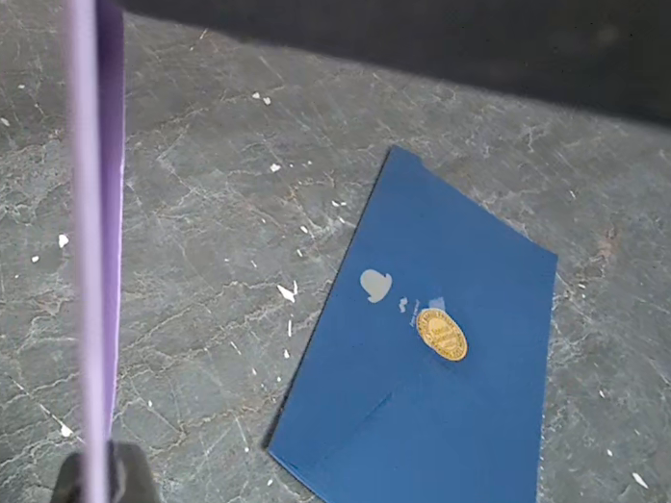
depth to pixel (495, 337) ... 39.0 centimetres
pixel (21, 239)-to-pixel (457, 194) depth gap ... 18.1 centimetres
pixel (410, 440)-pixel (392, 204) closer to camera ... pixel (410, 440)
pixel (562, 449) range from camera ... 37.1 centimetres
